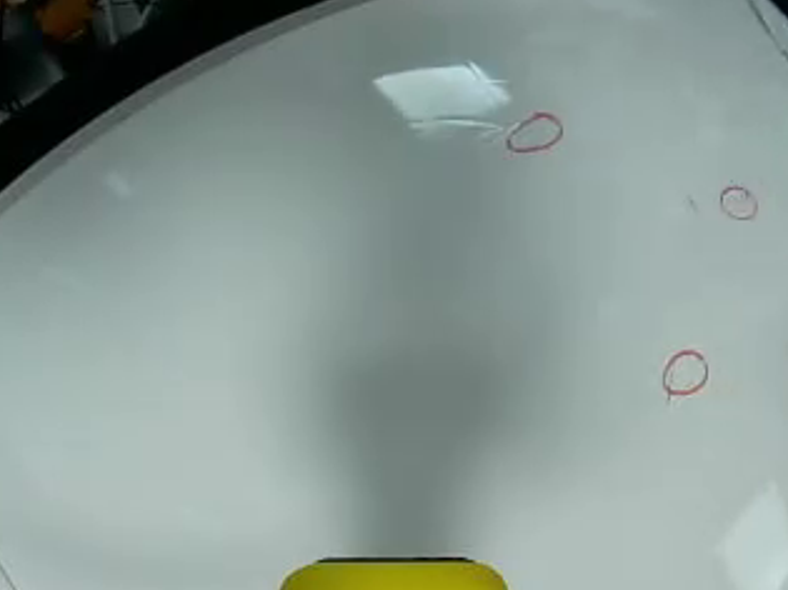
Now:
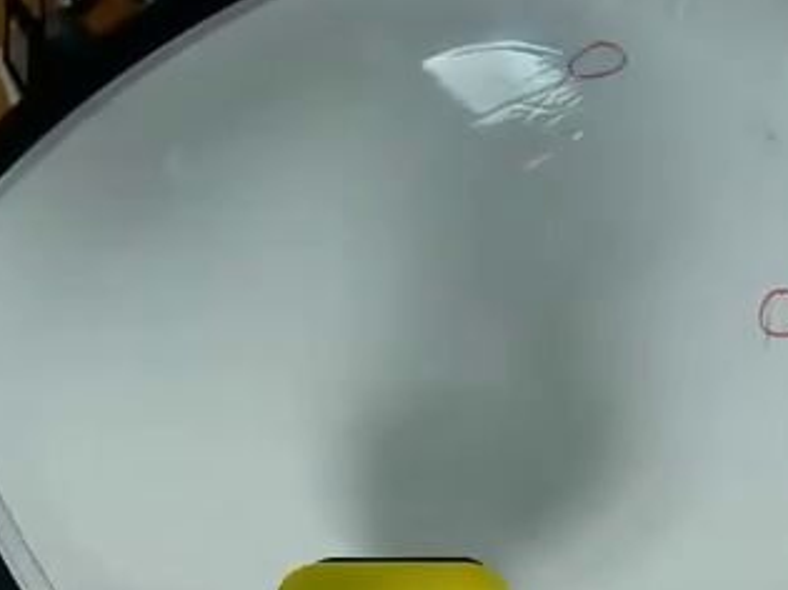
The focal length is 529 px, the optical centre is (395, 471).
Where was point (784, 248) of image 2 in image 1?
[692, 313]
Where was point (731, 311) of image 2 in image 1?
[636, 374]
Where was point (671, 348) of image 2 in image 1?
[578, 411]
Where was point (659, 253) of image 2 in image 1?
[573, 325]
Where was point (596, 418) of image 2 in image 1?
[509, 474]
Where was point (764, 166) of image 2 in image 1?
[682, 233]
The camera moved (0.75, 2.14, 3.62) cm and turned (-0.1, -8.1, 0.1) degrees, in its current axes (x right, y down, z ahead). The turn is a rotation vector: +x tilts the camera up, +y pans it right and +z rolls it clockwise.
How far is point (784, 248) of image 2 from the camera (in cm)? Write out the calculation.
Same point in image 1: (692, 313)
Lens distortion: too large to triangulate
Depth by eye ≈ 19.5 cm
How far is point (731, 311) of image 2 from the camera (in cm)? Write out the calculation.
Same point in image 1: (636, 374)
Lens distortion: too large to triangulate
Depth by eye ≈ 19.5 cm
